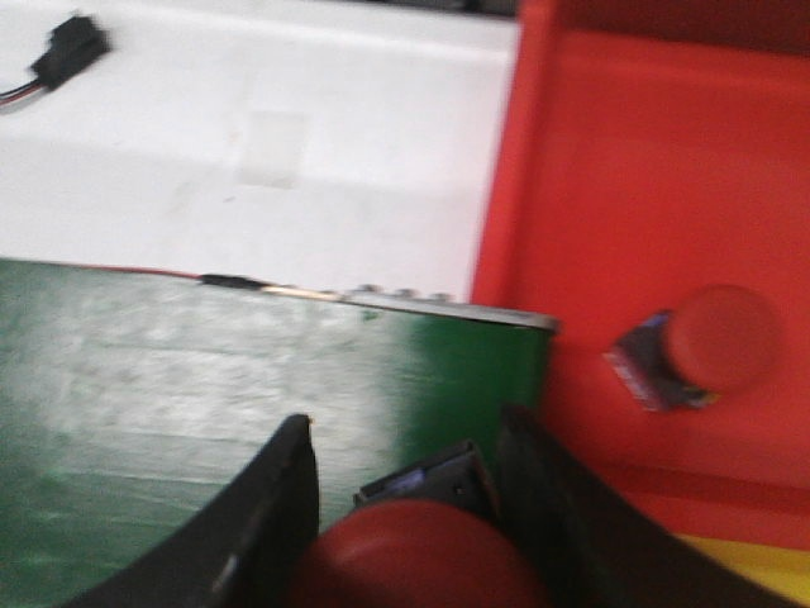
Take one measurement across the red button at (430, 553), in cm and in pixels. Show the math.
Actual span ≈ 2.9 cm
Endpoints: (309, 553), (518, 553)
Span in the image = 518 − 309 = 209 px
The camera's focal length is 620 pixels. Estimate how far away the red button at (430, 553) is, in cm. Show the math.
Distance from the camera = focal length × actual span / span in the image = 620 × 2.9 / 209 = 8.6 cm
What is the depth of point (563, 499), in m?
0.08
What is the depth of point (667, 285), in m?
0.29
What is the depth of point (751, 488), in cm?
25.7
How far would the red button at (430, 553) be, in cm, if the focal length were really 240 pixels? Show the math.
Distance from the camera = focal length × actual span / span in the image = 240 × 2.9 / 209 = 3.3 cm
